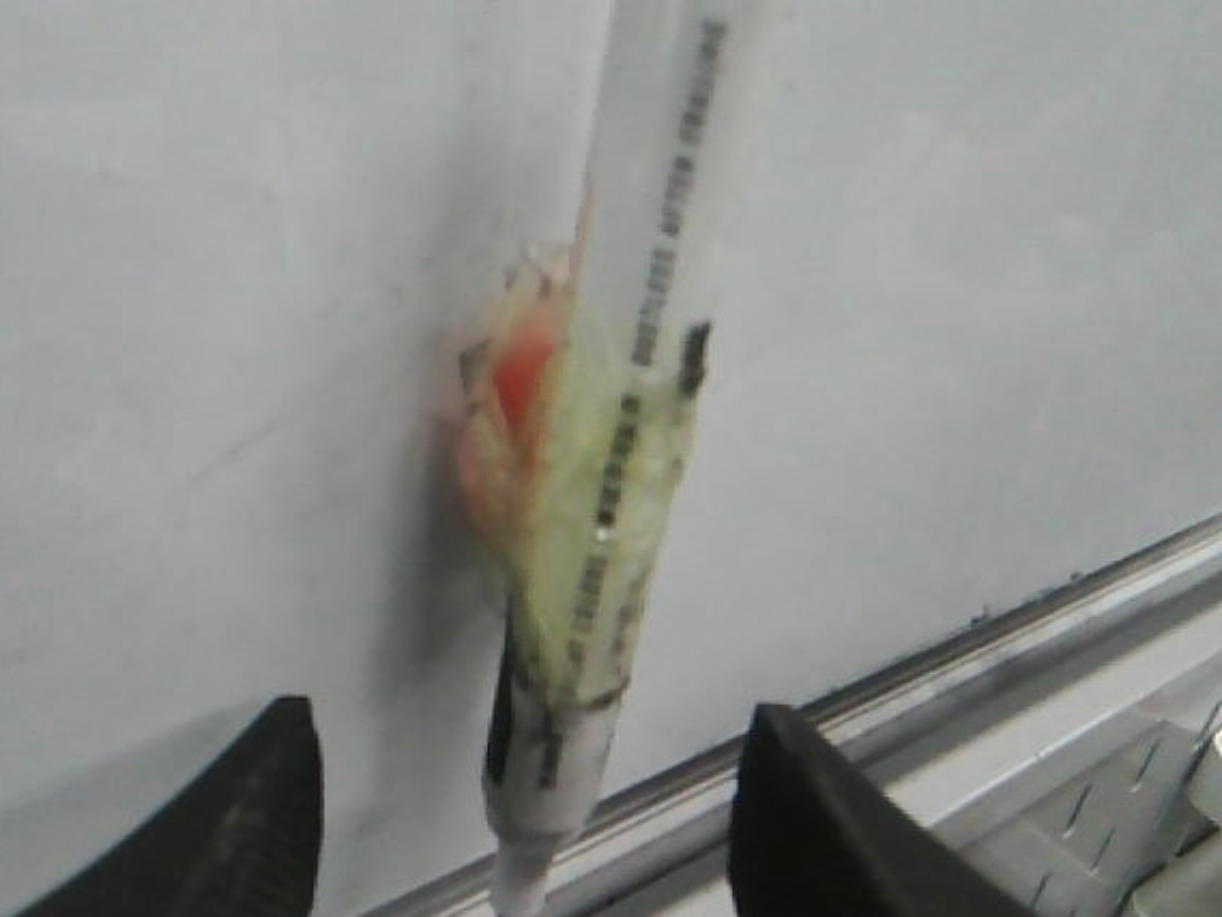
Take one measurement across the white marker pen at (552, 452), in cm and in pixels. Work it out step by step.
Actual size ≈ 2.2 cm
Opposite edges: (485, 436), (675, 482)
Size in the image = √((675 - 485)² + (482 - 436)²) = 195 px
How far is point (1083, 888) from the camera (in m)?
0.397
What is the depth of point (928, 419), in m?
0.186
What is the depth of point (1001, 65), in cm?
15.4
